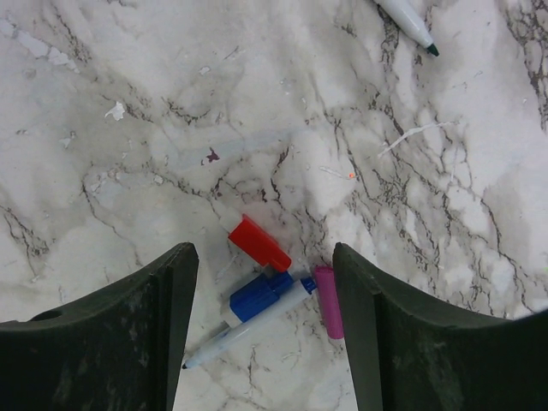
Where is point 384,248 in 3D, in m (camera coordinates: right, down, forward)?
(0.058, 0.022, 0.180)

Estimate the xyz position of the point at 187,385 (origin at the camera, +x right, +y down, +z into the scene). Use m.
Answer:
(-0.051, 0.103, 0.192)

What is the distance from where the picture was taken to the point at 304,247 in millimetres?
176

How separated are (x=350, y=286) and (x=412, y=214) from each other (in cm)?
8.3

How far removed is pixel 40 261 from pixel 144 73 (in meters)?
0.11

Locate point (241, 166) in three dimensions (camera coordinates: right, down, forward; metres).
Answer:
(-0.017, -0.020, 0.162)

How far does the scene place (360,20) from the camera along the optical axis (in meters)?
0.15

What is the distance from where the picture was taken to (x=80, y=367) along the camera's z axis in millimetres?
62

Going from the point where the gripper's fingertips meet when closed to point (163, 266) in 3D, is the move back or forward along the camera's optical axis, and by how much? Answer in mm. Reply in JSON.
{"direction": "back", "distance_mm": 37}

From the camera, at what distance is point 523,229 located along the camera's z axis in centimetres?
18.5

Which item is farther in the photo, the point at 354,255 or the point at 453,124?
the point at 453,124

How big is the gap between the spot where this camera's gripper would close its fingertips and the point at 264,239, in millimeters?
13

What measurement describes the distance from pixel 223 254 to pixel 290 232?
36 mm

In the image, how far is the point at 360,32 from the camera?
0.15 metres

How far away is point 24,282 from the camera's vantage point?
6.61 inches

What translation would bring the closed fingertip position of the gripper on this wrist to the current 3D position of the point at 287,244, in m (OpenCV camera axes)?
(0.011, -0.001, 0.025)

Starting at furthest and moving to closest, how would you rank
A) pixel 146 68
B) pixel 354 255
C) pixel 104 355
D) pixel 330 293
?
pixel 330 293 → pixel 146 68 → pixel 354 255 → pixel 104 355

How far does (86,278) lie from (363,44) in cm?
17.7

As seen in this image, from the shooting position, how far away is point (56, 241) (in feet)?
0.54

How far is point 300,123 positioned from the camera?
0.522 feet

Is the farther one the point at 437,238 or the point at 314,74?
the point at 437,238

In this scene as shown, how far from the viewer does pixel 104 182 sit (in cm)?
15.8

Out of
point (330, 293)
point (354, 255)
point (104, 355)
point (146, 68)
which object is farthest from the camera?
point (330, 293)

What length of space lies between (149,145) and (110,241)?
52 mm

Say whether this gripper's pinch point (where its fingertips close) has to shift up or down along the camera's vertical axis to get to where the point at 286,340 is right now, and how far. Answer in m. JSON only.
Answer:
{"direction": "down", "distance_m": 0.056}

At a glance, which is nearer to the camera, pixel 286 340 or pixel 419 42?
pixel 419 42

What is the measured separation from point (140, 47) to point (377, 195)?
130mm
